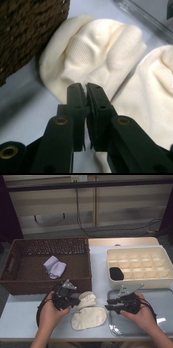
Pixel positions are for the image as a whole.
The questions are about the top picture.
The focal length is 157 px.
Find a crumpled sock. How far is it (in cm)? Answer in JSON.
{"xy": [96, 50], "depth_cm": 10.5}
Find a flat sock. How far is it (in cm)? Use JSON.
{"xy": [168, 94], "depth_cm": 13.1}
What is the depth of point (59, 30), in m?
0.114
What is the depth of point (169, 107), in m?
0.128
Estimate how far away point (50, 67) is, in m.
0.115
